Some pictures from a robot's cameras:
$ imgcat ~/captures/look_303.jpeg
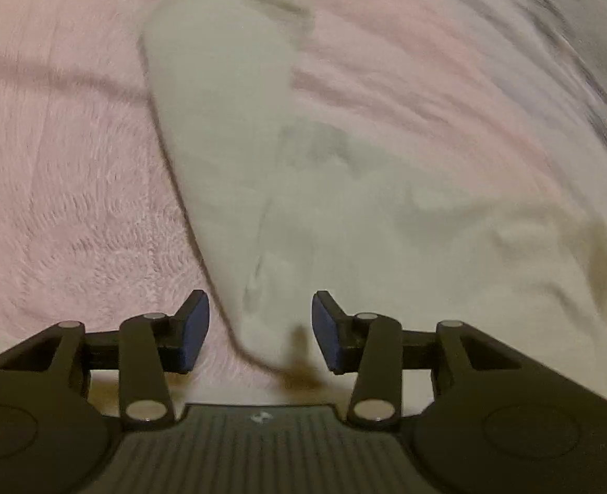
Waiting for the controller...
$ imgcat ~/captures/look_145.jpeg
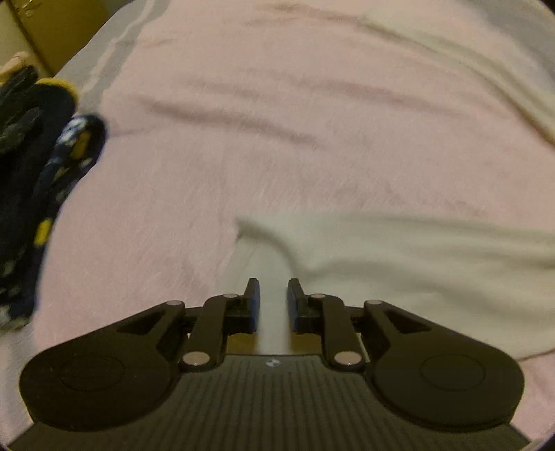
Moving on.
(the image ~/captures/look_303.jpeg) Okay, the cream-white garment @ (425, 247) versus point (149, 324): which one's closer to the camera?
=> point (149, 324)
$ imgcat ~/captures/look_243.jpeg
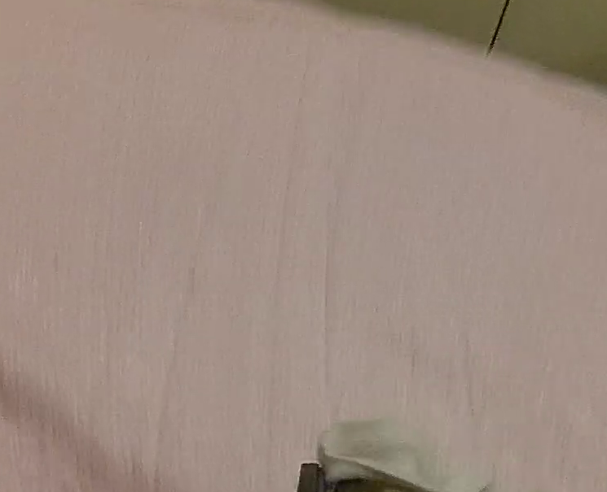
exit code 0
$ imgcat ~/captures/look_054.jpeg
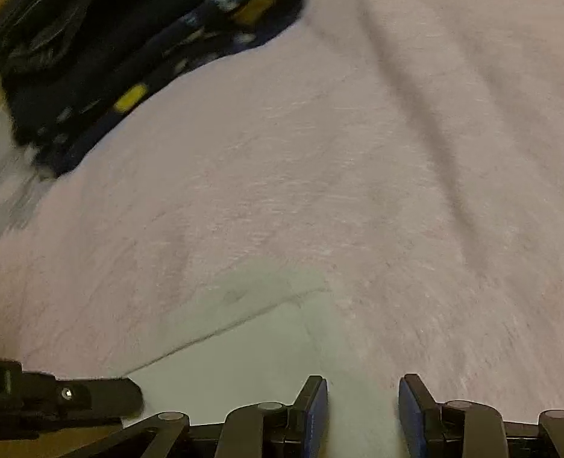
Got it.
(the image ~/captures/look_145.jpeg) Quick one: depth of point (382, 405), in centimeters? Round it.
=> about 4 centimeters
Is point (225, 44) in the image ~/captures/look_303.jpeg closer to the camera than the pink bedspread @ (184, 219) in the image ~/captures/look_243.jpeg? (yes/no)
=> yes
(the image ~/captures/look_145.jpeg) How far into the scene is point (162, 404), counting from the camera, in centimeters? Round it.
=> about 4 centimeters
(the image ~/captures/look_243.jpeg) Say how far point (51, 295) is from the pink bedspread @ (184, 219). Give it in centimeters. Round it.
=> about 8 centimeters
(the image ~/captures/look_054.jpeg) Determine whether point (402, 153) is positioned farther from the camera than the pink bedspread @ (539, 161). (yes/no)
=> yes
